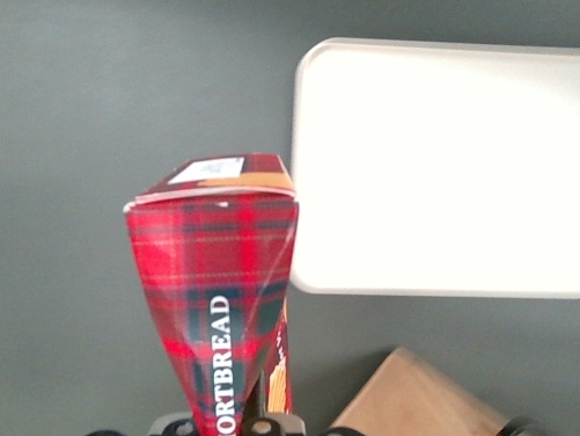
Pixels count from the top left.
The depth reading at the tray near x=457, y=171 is 51 cm.
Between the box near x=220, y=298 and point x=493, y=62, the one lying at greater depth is point x=493, y=62.
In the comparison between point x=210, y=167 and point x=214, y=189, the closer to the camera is point x=214, y=189.
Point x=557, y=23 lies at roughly 49 cm from the camera.
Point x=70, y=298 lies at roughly 50 cm from the camera.
